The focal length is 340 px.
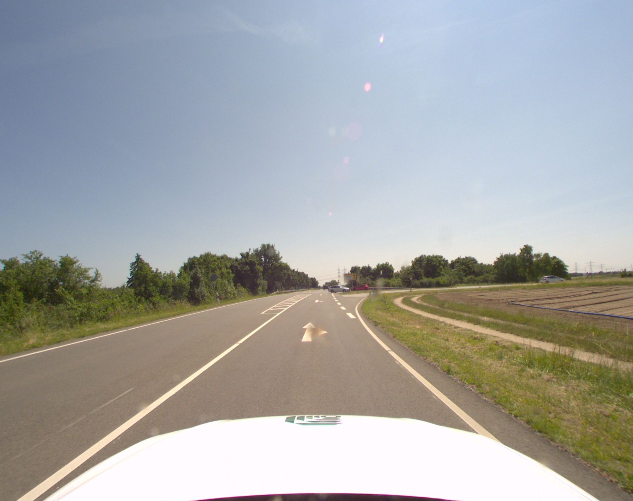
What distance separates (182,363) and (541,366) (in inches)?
265

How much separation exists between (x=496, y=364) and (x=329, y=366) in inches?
127

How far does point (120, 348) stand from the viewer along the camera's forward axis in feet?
27.4

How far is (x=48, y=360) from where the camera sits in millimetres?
7136

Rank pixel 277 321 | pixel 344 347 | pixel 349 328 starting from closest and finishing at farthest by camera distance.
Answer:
1. pixel 344 347
2. pixel 349 328
3. pixel 277 321

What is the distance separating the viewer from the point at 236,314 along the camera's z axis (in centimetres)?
1839

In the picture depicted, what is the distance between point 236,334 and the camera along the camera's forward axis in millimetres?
10639

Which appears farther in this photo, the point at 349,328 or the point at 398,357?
the point at 349,328

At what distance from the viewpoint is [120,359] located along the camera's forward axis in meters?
7.10

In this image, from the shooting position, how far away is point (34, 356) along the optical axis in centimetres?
748

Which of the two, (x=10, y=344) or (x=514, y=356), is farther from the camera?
(x=10, y=344)

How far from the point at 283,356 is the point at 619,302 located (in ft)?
80.9

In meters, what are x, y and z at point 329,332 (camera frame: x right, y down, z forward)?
(0.42, 2.64, 10.99)

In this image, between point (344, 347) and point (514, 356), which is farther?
point (344, 347)

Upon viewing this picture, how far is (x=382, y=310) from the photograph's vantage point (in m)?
20.6

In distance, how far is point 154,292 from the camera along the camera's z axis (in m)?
25.7

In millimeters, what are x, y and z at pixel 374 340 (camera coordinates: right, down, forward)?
(1610, 2458, 9291)

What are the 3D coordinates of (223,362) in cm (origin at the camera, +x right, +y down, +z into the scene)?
(-190, 223, 671)

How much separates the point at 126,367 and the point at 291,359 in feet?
10.4

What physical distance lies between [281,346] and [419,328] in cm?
590

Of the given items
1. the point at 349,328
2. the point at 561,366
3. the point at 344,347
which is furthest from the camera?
the point at 349,328

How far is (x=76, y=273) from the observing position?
986 inches

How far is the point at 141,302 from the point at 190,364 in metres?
18.4
